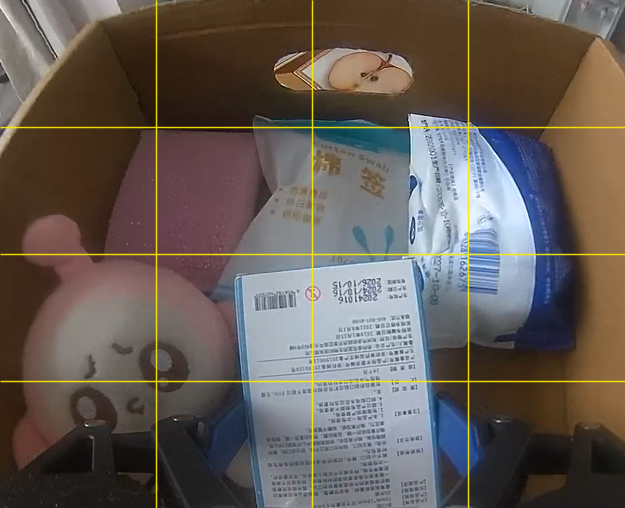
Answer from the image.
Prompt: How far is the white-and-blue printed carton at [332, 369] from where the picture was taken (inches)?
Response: Judging by eye, the white-and-blue printed carton at [332, 369] is 4.9 inches from the camera.

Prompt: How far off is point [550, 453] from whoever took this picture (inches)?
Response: From the viewpoint of this photo, point [550, 453] is 3.0 inches away.

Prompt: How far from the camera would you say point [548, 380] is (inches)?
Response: Looking through the camera, point [548, 380] is about 6.9 inches away.

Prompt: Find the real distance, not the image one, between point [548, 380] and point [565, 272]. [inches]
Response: The distance separating point [548, 380] and point [565, 272] is roughly 2.3 inches.

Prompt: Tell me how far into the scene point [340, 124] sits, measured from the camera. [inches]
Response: Point [340, 124] appears at a camera distance of 8.7 inches.

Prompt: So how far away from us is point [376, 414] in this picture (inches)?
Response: The estimated depth of point [376, 414] from the camera is 4.7 inches.

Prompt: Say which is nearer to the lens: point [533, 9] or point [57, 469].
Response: Between point [57, 469] and point [533, 9], the nearer to the camera turns out to be point [57, 469].

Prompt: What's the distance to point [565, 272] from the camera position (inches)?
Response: Point [565, 272] has a depth from the camera of 6.2 inches.

